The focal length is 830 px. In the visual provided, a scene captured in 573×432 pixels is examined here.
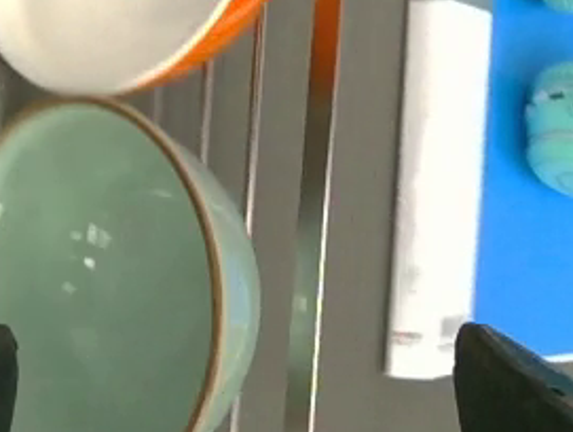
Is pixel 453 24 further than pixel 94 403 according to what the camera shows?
Yes

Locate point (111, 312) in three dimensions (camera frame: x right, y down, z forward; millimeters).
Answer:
(-51, 28, 239)

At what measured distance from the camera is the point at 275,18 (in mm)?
376

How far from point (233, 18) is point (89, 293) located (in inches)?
3.54

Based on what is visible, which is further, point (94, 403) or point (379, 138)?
point (379, 138)

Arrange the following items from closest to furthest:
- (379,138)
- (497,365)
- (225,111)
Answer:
(497,365), (225,111), (379,138)

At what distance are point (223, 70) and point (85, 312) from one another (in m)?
0.153

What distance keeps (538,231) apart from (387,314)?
111mm

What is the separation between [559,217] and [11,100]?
0.316 m

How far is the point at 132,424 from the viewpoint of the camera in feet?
0.751

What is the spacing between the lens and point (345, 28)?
39.8cm

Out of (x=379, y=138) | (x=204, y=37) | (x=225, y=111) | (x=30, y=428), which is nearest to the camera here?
(x=204, y=37)

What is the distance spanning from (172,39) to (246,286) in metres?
0.072

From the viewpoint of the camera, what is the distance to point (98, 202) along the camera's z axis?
0.791 ft

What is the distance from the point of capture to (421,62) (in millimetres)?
415

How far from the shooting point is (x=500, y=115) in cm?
44.7

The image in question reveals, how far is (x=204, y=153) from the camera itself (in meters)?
0.357

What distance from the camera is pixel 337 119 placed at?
398 millimetres

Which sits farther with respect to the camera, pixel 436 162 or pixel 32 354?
pixel 436 162

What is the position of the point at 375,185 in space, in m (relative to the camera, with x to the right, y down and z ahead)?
(0.044, -0.015, 0.414)

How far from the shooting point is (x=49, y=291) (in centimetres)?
25.1

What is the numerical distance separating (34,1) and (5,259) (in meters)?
0.082

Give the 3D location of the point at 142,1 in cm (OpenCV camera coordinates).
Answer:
(-4.1, -6.2, 23.7)
